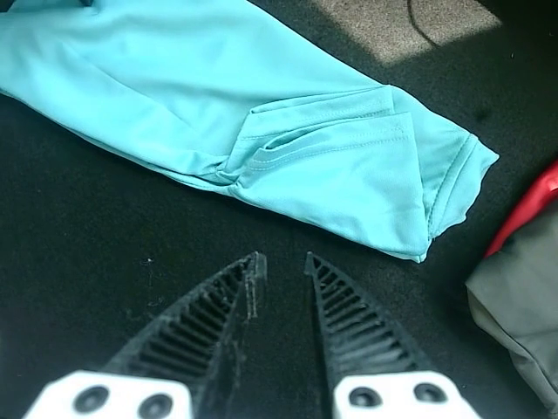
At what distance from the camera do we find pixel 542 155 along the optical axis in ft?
0.99

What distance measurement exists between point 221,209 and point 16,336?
17.1 centimetres

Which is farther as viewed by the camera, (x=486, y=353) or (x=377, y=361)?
(x=486, y=353)

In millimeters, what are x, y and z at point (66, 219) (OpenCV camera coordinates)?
(-148, 11, 283)

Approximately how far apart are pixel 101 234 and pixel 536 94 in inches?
13.39

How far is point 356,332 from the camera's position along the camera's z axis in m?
0.09

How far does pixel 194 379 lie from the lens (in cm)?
8.2

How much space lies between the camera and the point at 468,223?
301 millimetres

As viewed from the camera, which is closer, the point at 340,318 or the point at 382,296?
the point at 340,318

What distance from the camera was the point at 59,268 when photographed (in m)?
0.28

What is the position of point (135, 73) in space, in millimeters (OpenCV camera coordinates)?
(-97, -90, 278)

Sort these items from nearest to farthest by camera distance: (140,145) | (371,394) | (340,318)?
(371,394), (340,318), (140,145)

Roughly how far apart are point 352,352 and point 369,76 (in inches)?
9.73

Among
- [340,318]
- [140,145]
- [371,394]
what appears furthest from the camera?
[140,145]

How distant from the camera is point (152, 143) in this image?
276mm

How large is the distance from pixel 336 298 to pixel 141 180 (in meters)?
0.22

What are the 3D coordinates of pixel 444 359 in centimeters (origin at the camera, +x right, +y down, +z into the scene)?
(12.9, 11.8, 30.2)

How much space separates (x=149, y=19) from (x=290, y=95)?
0.361ft

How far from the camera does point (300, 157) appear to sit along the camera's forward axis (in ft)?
0.90

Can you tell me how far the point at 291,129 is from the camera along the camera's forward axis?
276 mm

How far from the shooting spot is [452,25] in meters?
0.30

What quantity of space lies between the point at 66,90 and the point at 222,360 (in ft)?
0.84

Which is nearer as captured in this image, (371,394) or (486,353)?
(371,394)
